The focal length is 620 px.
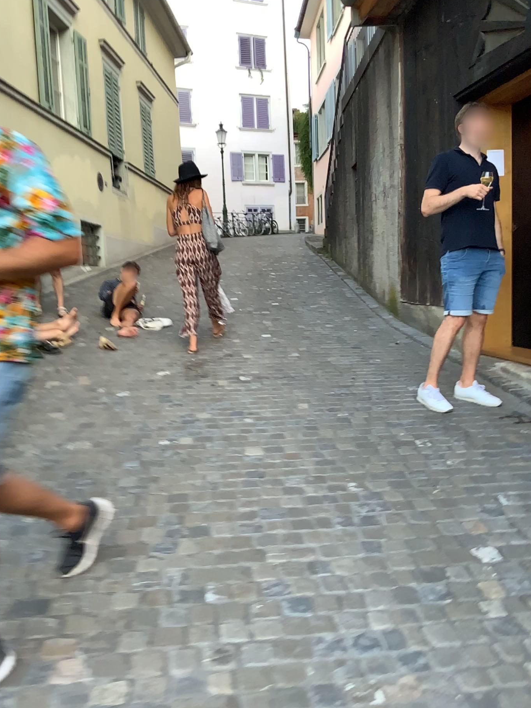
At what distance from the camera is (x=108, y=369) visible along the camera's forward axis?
458cm

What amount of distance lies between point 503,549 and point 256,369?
8.68 feet

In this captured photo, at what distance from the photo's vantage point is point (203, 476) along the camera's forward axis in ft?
9.82

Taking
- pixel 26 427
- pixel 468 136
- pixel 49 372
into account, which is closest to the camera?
pixel 26 427

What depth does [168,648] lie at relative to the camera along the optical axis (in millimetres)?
1844

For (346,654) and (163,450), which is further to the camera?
(163,450)

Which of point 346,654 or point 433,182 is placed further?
point 433,182

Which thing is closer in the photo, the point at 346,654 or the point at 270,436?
the point at 346,654

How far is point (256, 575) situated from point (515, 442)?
6.20 ft

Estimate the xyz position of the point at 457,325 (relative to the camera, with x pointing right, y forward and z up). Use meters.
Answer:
(1.23, 3.96, 0.18)

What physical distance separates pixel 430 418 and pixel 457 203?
52.5 inches

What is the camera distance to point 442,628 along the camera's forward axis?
6.30ft

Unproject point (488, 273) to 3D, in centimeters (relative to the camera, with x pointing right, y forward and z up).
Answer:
(143, 394, 52)

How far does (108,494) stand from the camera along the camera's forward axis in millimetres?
2815

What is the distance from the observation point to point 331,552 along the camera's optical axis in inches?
91.7

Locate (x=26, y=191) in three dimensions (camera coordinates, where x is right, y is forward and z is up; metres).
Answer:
(-0.64, 1.64, 0.43)

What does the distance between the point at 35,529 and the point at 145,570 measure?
461mm

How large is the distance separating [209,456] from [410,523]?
3.76 feet

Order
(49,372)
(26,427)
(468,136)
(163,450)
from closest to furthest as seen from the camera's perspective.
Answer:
(163,450)
(26,427)
(468,136)
(49,372)

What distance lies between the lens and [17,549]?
2189 mm

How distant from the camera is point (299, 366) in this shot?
189 inches

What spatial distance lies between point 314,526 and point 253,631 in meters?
0.66

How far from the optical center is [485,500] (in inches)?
107
